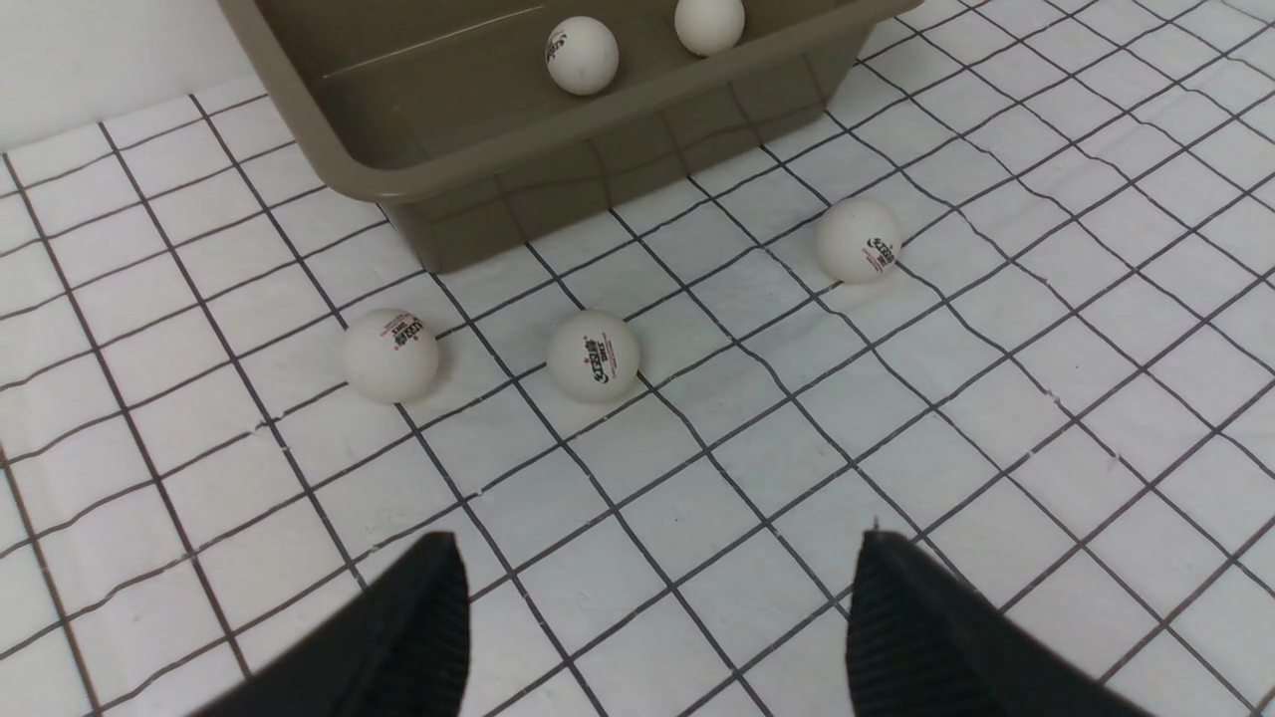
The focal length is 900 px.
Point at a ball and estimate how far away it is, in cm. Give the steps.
Location: (391, 347)
Edges: (342, 356), (438, 356)
Span in pixels = 438 − 342 = 96 px
Physical span ≈ 3.9 cm
Distance from the camera = focal length × physical span / span in pixels = 900 × 3.9 / 96 = 36.6 cm
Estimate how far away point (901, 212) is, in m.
0.472
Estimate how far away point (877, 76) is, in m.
0.536
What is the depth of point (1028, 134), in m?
0.511
